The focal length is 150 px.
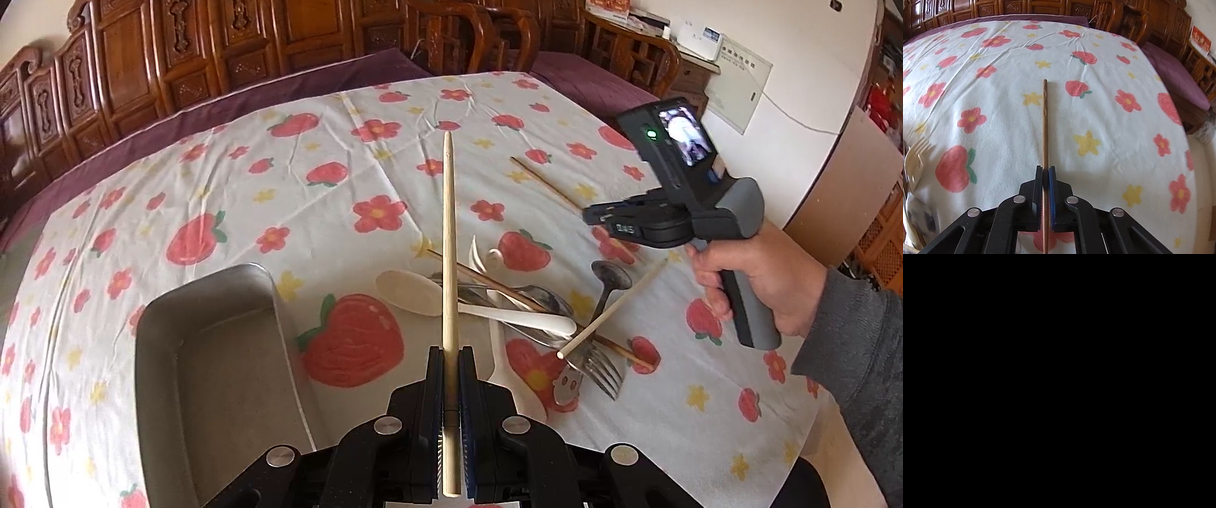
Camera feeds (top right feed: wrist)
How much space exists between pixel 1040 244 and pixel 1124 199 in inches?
3.51

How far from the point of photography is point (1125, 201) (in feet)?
0.40

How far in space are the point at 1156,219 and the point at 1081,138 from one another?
0.13 meters

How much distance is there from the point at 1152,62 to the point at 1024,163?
2.181 feet

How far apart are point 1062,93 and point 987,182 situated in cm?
13.8

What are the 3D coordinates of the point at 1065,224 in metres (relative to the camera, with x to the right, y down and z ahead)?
(0.004, 0.049, 0.063)

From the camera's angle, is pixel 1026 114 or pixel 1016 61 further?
pixel 1016 61

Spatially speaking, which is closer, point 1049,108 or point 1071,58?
point 1049,108

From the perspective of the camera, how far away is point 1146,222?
10.9 cm

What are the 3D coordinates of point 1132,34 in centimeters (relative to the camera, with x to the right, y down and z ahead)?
(33.9, -42.1, 50.6)

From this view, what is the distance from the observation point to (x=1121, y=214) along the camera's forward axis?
0.06m

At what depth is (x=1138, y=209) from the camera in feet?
0.39

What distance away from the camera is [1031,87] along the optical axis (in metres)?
0.19

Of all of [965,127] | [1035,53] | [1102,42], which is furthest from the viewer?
[1102,42]

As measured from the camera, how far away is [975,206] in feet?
0.33

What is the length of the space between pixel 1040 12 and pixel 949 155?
1.07m

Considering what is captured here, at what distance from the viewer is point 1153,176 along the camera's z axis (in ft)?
0.46

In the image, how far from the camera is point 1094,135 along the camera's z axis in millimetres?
158

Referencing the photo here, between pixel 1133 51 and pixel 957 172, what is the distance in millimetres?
453

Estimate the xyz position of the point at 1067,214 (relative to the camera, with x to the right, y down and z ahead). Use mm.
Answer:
(5, 47, 69)

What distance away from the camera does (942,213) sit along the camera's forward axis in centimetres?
8.6

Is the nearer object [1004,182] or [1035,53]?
[1004,182]

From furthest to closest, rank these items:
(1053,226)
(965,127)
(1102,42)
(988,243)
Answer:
(1102,42) > (965,127) > (1053,226) > (988,243)
